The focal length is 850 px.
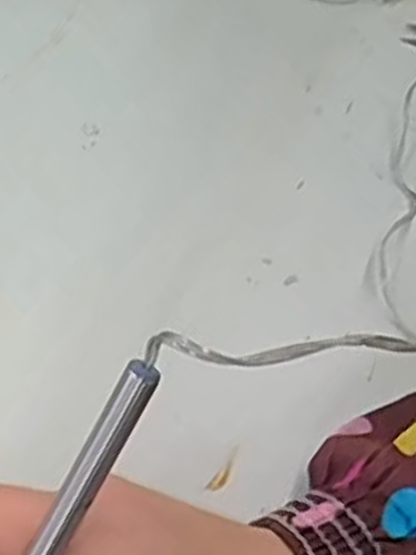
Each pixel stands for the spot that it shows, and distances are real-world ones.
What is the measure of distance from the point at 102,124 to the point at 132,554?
10.29 inches

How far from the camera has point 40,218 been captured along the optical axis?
1.269 ft

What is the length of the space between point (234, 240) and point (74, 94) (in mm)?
122

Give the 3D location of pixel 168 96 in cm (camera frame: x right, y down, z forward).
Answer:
(-2.2, -9.8, 45.7)

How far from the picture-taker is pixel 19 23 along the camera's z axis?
473mm

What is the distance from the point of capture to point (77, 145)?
42.3 cm

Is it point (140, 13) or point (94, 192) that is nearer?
point (94, 192)

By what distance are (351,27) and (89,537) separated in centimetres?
39.2

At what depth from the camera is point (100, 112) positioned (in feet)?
1.434

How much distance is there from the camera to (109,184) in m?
0.410

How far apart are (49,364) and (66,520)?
13.0cm

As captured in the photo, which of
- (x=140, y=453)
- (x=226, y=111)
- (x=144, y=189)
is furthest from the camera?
(x=226, y=111)

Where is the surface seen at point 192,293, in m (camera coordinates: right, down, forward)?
(-0.007, 0.007, 0.371)

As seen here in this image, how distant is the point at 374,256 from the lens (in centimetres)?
39.1

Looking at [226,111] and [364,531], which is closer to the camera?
[364,531]

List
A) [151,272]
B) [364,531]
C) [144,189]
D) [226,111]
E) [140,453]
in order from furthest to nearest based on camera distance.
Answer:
[226,111], [144,189], [151,272], [140,453], [364,531]

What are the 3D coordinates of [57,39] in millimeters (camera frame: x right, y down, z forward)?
(-84, -132, 469)

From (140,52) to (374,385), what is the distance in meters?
0.232

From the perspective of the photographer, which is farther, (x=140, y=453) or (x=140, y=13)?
(x=140, y=13)

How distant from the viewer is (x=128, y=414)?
206 mm

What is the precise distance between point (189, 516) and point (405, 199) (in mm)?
234

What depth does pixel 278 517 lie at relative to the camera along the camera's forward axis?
0.889ft

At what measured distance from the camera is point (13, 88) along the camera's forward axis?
444 mm
